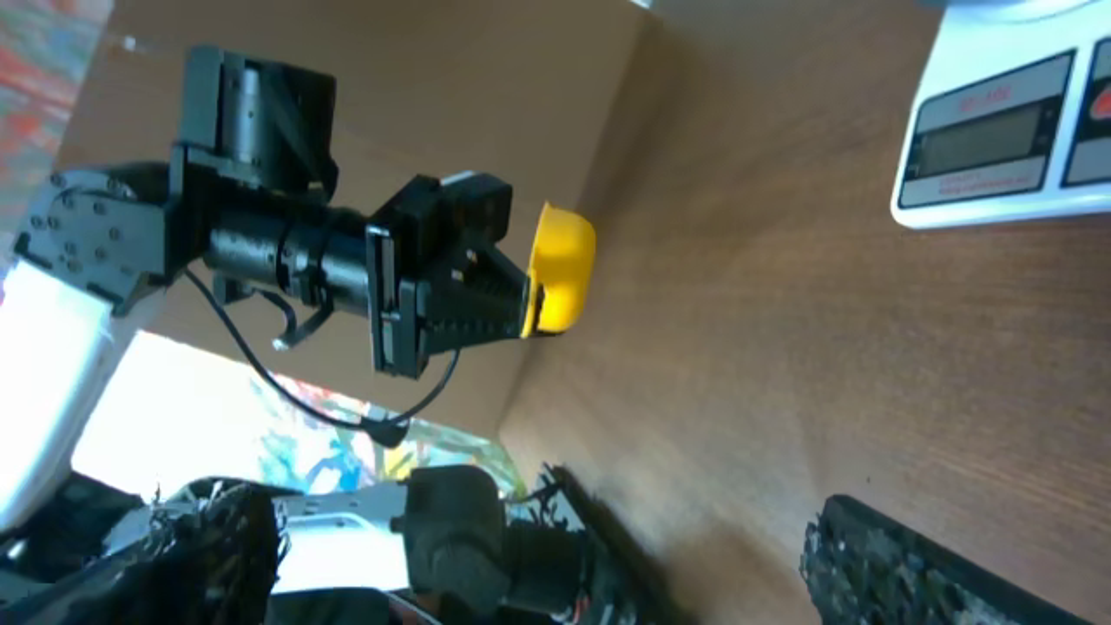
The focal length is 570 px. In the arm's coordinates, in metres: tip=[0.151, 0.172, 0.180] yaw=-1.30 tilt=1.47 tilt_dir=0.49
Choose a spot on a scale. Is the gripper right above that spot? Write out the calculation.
Scale: at (999, 141)
Where the gripper would land: right of the image
Gap right in the image ≈ 0.074 m, ignoring height (the point only appears left of the landing spot because of the viewpoint)
Gap up in the image ≈ 0.177 m
Image right, in the arm's axes = (cos(yaw), sin(yaw)) = (cos(-1.30), sin(-1.30)) = (0.267, -0.964)
Image up, in the arm's axes = (-sin(yaw), cos(yaw)) = (0.964, 0.267)
Move = gap right · image right + gap up · image up = 0.074 · (0.267, -0.964) + 0.177 · (0.964, 0.267) = (0.190, -0.024) m
Target = tip + move = (0.151, 0.172) + (0.190, -0.024) = (0.341, 0.148) m
Distance to move = √(0.190² + (-0.024)²) = 0.192 m
Lined up (within 0.02 m)? 0.192 ≥ 0.02, so no
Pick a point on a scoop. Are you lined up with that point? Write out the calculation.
Scoop: at (563, 269)
Where the gripper would land: right of the image
Gap right in the image ≈ -0.059 m
Gap up in the image ≈ 0.172 m
Image right, in the arm's axes = (cos(yaw), sin(yaw)) = (cos(-1.30), sin(-1.30)) = (0.267, -0.964)
Image up, in the arm's axes = (-sin(yaw), cos(yaw)) = (0.964, 0.267)
Move = gap right · image right + gap up · image up = -0.059 · (0.267, -0.964) + 0.172 · (0.964, 0.267) = (0.150, 0.103) m
Target = tip + move = (0.151, 0.172) + (0.150, 0.103) = (0.301, 0.275) m
Distance to move = √(0.150² + 0.103²) = 0.182 m
Lined up (within 0.02 m)? 0.182 ≥ 0.02, so no
